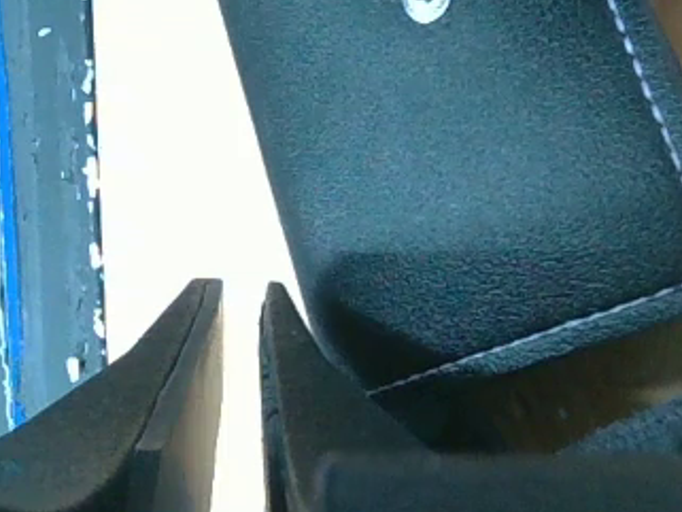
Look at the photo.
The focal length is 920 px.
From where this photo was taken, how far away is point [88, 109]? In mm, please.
257 millimeters

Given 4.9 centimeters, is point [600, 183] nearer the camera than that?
no

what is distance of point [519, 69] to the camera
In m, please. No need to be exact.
0.12 meters

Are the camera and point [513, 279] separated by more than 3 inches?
yes

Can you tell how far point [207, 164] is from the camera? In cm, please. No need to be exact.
21 centimeters

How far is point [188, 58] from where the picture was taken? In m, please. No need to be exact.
0.21 meters

